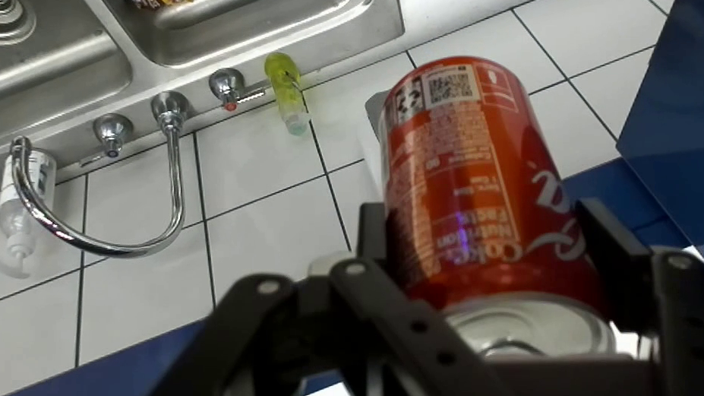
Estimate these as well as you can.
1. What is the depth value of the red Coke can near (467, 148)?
0.15 m
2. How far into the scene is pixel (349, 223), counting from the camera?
0.76 m
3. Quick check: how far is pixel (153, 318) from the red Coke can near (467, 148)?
0.69 m
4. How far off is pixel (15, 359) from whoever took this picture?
0.77 m
